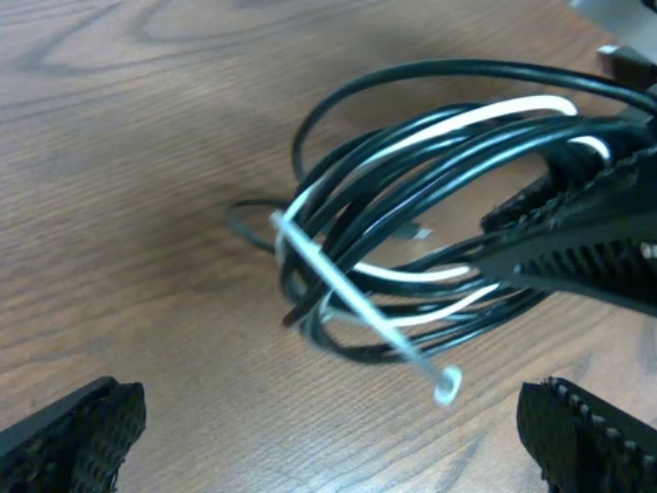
Query: Length of the straight line joining pixel x=315, y=104 and pixel x=639, y=288 in centimeters?
Result: 30.5 cm.
Query: Is pixel x=315, y=104 farther from the camera than pixel x=337, y=322?
Result: Yep.
Query: Find the depth of pixel x=639, y=288. [centimeters]
Result: 14.2 cm.
Query: How far from the camera would you say pixel x=89, y=271 is in centimeters?
Result: 31.3 cm.
